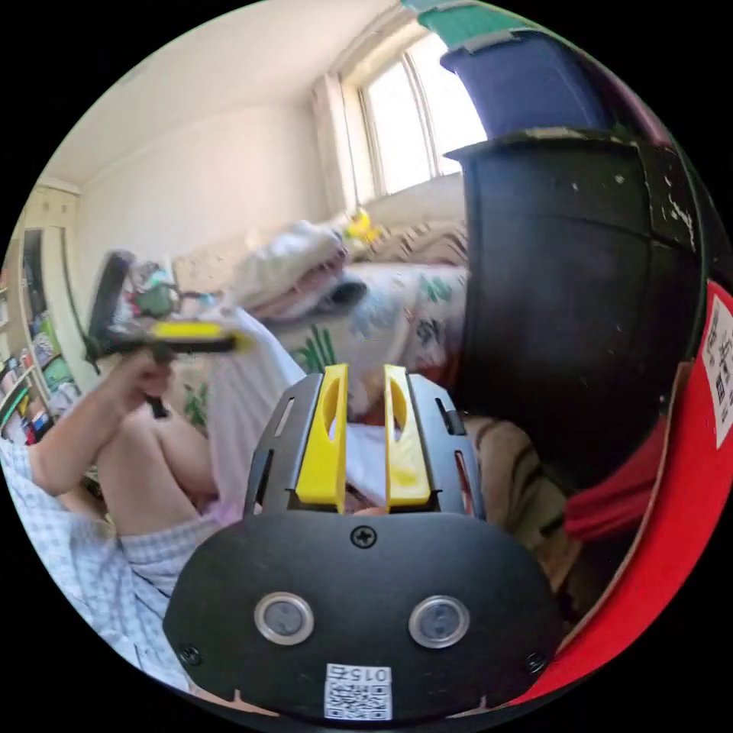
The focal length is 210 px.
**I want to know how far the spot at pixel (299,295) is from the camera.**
263 mm

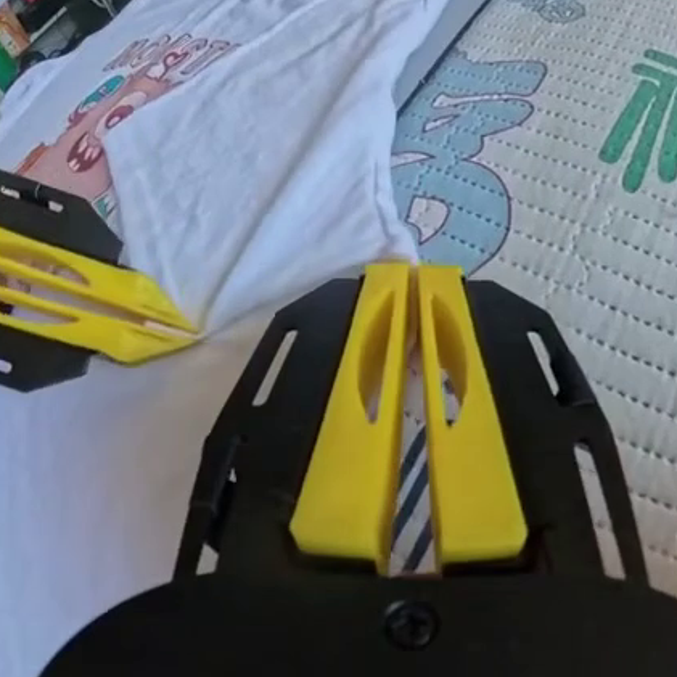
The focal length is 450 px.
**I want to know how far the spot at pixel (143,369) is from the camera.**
189 mm

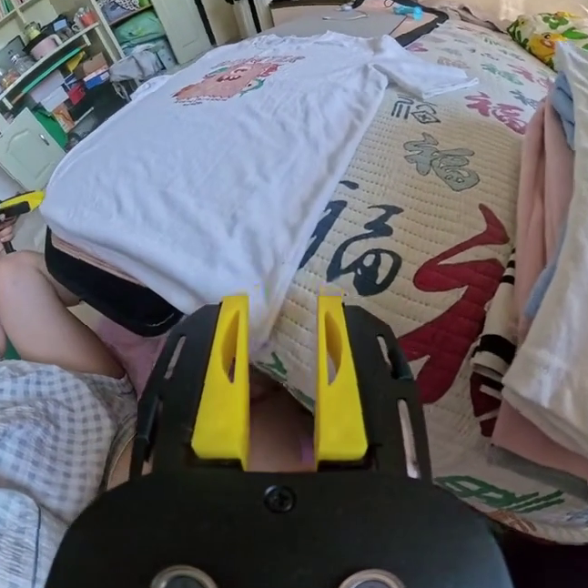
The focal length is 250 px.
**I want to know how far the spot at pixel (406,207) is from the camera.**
198 mm

